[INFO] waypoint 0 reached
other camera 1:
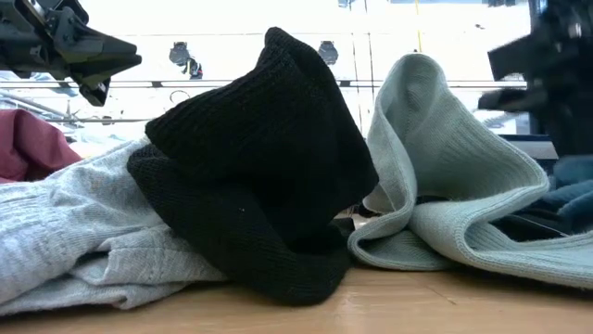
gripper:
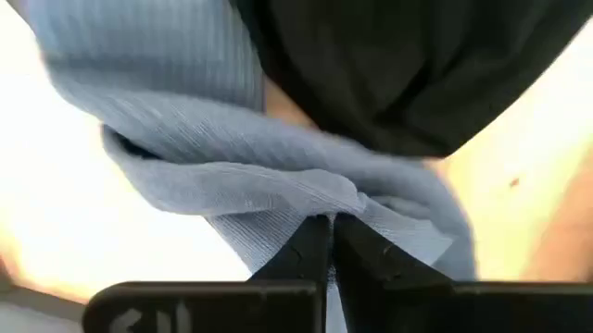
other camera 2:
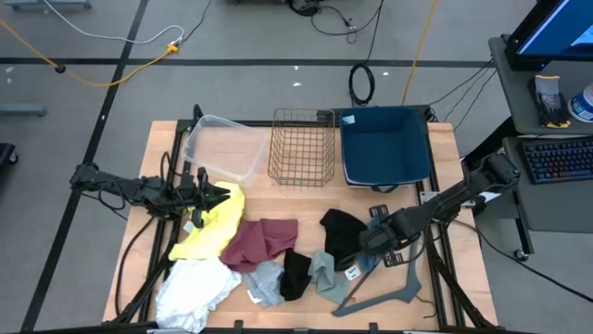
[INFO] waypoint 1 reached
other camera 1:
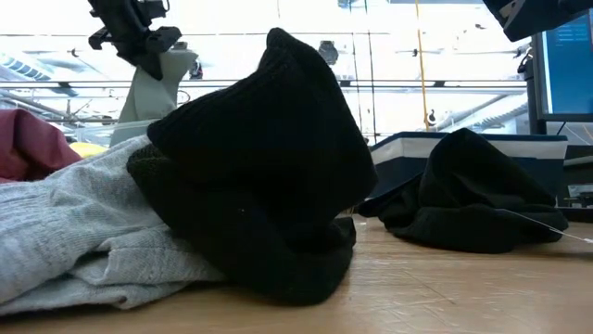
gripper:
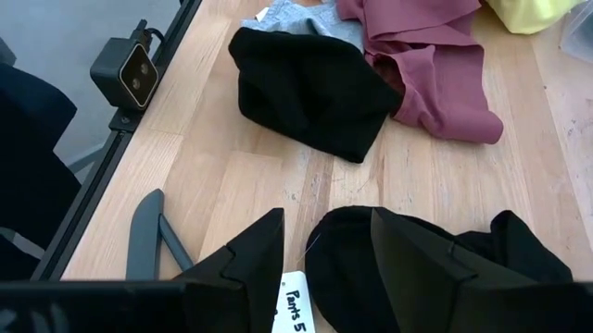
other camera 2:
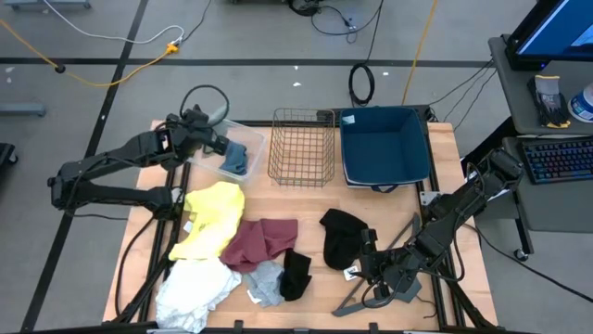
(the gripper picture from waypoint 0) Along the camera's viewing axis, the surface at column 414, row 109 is 12.3 cm out.
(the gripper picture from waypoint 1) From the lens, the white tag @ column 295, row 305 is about 21.5 cm away.
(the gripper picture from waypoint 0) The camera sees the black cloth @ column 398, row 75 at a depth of 12.0 cm.
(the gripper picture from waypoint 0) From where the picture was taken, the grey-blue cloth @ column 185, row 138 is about 10.4 cm away.
